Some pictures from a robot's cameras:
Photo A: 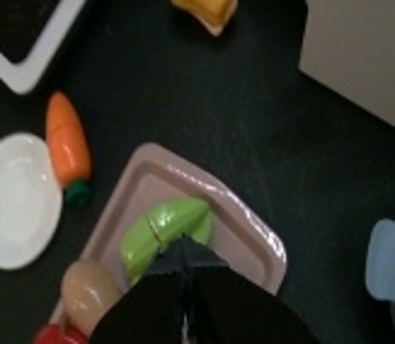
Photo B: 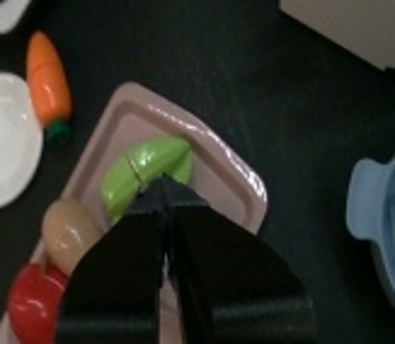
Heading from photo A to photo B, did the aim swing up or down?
Down
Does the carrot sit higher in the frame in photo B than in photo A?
Yes
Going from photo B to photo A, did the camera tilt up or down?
Up
